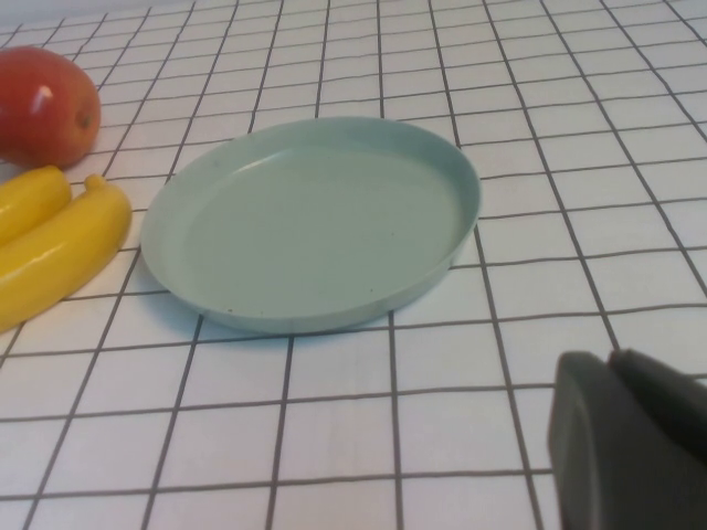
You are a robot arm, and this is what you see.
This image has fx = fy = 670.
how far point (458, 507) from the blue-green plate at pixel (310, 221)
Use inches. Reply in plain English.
Straight-line distance, point (458, 507) to the blue-green plate at pixel (310, 221): 7.7 in.
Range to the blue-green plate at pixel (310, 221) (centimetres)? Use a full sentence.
The distance between the lens and the blue-green plate at pixel (310, 221) is 39.0 cm.
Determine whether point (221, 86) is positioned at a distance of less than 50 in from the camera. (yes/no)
yes
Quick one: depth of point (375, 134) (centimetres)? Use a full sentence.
From where the picture was taken, point (375, 134) is about 43.9 cm away.
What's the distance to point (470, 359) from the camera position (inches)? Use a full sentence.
The z-distance from the camera to point (470, 359) is 11.8 in.
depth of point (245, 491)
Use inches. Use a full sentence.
The range from the camera to point (245, 491) is 10.4 in.
